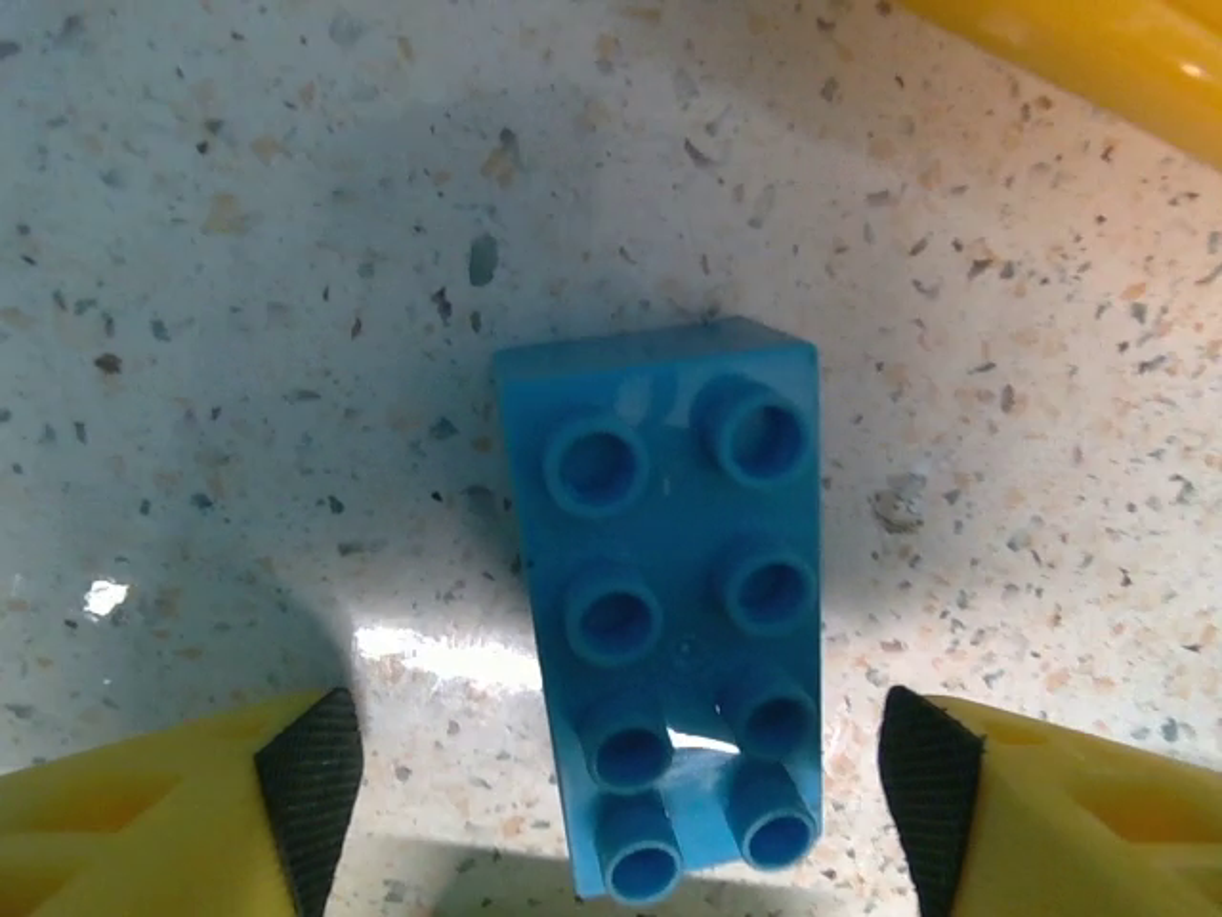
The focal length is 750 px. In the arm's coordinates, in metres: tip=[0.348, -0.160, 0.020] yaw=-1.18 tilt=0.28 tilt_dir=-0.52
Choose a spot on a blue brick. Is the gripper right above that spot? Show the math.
Blue brick: at (663, 447)
Where the gripper would land: (620, 730)
Offset right in the picture ≈ 0.002 m
Offset up in the picture ≈ 0.039 m
Picture right, in the arm's axes = (cos(yaw), sin(yaw)) = (cos(-1.18), sin(-1.18)) = (0.381, -0.925)
Picture up, in the arm's axes = (-sin(yaw), cos(yaw)) = (0.925, 0.381)
Move = offset right × picture right + offset up × picture up = 0.002 × (0.381, -0.925) + 0.039 × (0.925, 0.381) = (0.037, 0.013) m
New position = tip + move = (0.348, -0.160) + (0.037, 0.013) = (0.385, -0.147) m
Distance to move = √(0.037² + 0.013²) = 0.039 m
Lined up (within 0.02 m)? 0.039 ≥ 0.02, so no
